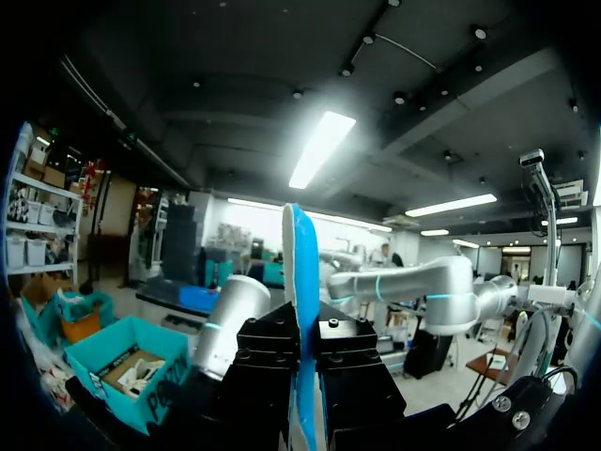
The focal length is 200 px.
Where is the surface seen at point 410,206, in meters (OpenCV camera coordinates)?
(2.486, -0.645, 4.400)

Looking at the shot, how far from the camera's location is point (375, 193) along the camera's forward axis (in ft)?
14.367

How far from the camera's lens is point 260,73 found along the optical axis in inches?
67.09

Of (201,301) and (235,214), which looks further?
(235,214)

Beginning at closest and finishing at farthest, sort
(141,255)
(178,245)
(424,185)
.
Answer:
1. (178,245)
2. (141,255)
3. (424,185)

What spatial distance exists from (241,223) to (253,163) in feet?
5.432

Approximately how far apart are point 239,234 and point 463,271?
4.942 metres

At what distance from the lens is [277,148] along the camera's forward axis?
325.1cm

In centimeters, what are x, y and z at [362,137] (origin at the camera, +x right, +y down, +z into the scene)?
(73.8, -131.0, 245.2)

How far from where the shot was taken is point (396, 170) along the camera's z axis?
126.74 inches

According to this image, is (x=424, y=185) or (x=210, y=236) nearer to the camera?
(x=424, y=185)

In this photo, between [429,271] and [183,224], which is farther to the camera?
[183,224]

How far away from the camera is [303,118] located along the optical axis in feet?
7.910

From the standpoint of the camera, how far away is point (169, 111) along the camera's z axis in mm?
1889

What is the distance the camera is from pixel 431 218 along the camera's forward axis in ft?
15.989

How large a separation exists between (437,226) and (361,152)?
13.475 ft

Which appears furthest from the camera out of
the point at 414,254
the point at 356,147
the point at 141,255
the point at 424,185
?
the point at 414,254

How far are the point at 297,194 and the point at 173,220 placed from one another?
11.921 feet

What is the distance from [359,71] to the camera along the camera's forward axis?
1.516 meters

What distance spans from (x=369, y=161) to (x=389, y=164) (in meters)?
0.664

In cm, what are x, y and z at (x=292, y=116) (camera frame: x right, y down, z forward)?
(-22.9, -157.8, 235.3)

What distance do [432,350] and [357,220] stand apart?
4001 millimetres

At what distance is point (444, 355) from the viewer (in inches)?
58.13
